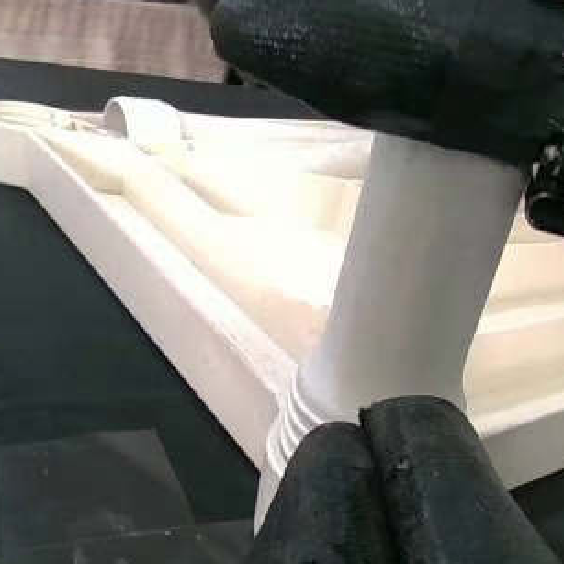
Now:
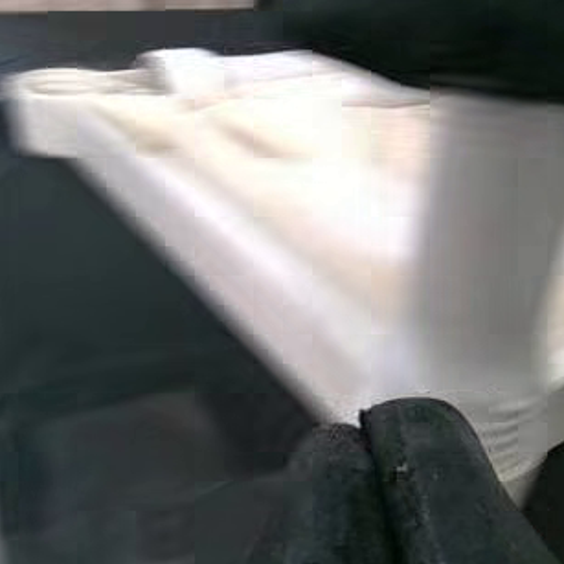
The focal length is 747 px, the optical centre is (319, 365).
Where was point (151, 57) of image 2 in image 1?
[111, 103]
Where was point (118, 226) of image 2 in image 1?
[58, 255]
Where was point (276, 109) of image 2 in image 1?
[230, 165]
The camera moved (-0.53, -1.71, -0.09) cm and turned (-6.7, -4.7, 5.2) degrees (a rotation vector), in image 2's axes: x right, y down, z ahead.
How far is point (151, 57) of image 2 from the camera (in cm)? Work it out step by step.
Match in image 1: (111, 103)
Lens distortion: small
Without the rotation = (111, 103) rotated by (6.7, 4.7, -5.2) degrees = (140, 25)
Disparity in y = 25 − 57 = -32 px
Pixels from centre = 25 − 365 = -340 px
Depth = (focal length × move down − pixels from centre × move ahead) ÷ disparity = (747 × (-1.71) − (-340) × (-0.09)) ÷ (-32) = (-1277.37 − 30.6) ÷ (-32) = -1307.97 ÷ (-32) = 40.9 cm
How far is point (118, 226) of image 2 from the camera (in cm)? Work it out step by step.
Match in image 1: (58, 255)
Lens distortion: small
Without the rotation = (58, 255) rotated by (6.7, 4.7, -5.2) degrees = (107, 189)
Disparity in y = 189 − 226 = -37 px
Pixels from centre = 189 − 365 = -176 px
Depth = (focal length × move down − pixels from centre × move ahead) ÷ disparity = (747 × (-1.71) − (-176) × (-0.09)) ÷ (-37) = (-1277.37 − 15.84) ÷ (-37) = -1293.21 ÷ (-37) = 35.0 cm
